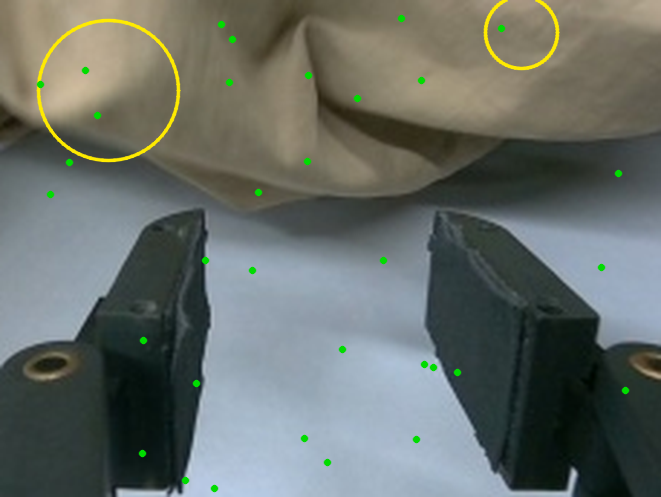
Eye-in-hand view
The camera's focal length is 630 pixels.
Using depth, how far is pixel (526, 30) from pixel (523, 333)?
3.3 in.

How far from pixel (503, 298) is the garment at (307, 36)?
3.5 in.

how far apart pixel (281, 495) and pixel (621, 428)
3.7 in.

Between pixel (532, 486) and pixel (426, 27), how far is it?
3.9 in.

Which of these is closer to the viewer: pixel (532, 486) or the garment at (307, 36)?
Pixel (532, 486).

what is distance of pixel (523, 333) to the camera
2.9 in.

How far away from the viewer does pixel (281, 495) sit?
5.6 in.

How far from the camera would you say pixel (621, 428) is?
2.6 in.

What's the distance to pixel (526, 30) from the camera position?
5.3 in.

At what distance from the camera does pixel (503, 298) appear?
3.0 in.

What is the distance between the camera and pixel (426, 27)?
5.5 in.

